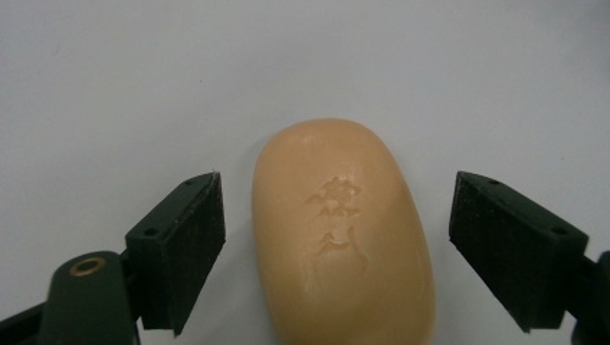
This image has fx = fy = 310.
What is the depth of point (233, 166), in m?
0.136
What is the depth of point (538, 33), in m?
0.168
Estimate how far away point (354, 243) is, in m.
0.097
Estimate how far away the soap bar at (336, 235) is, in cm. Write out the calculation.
Real span ≈ 5.5 cm
Endpoints: (257, 245), (420, 226)
Apparent span = √((420 − 257)² + (245 − 226)²) = 164 px
Depth = focal length × real span ÷ apparent span = 310 × 5.5 ÷ 164 = 10.4 cm
